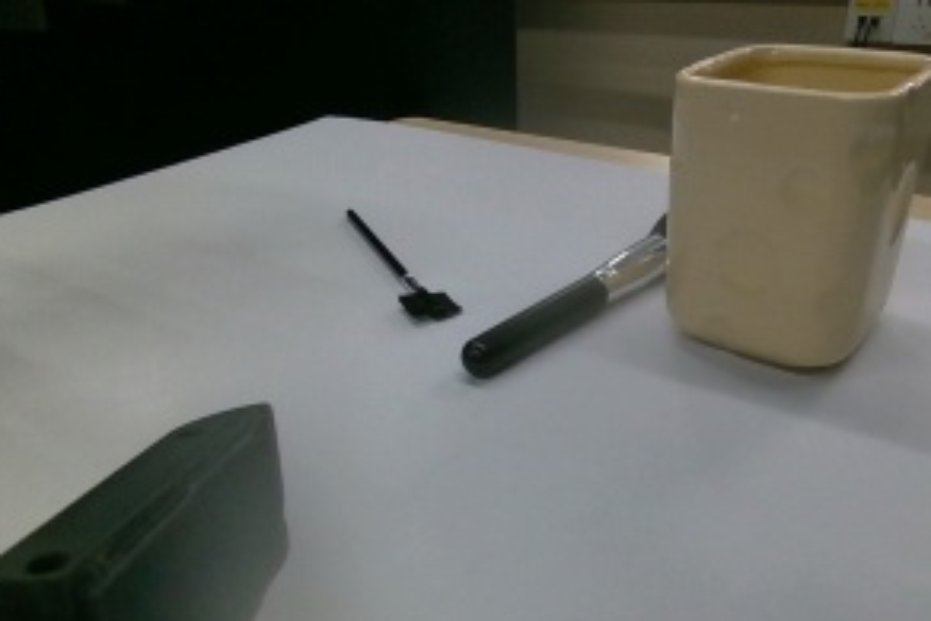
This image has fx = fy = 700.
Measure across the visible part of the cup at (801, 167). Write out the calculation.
Physical span ≈ 13.4 cm
Opposite edges: (786, 364), (811, 46)
Span in pixels = sqrt((811 - 786)^2 + (364 - 46)^2) = 319 px
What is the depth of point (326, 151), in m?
0.584
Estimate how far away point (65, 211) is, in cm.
49.2
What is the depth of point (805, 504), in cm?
22.1
